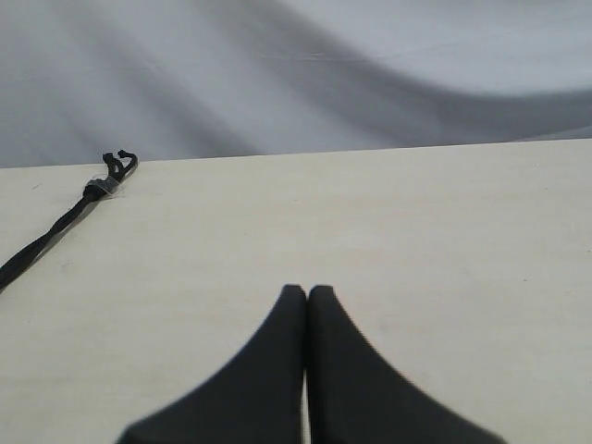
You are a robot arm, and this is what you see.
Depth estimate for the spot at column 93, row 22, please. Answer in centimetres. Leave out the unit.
85.3
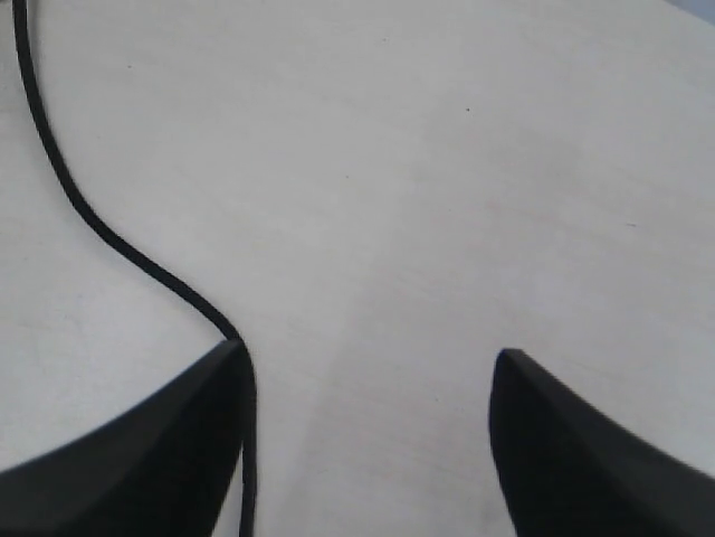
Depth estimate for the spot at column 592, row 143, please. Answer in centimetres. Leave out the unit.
36.0
